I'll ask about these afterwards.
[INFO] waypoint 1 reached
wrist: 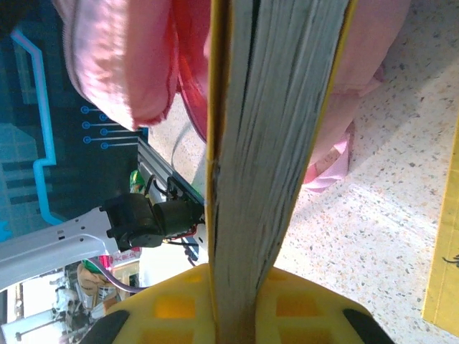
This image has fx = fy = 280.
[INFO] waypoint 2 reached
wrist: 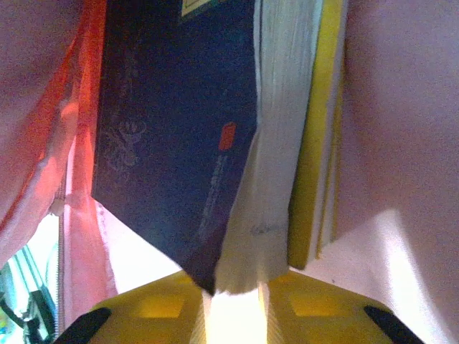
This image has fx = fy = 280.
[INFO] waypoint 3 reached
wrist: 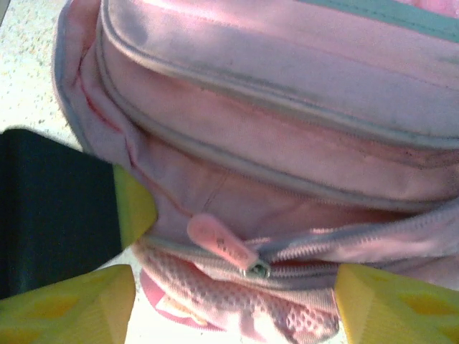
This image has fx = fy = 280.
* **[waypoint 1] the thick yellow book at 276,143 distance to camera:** 5.5cm.
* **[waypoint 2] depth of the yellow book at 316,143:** 7.9cm.
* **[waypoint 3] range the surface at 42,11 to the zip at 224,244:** 30.2cm.
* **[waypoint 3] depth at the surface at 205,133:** 14.2cm.
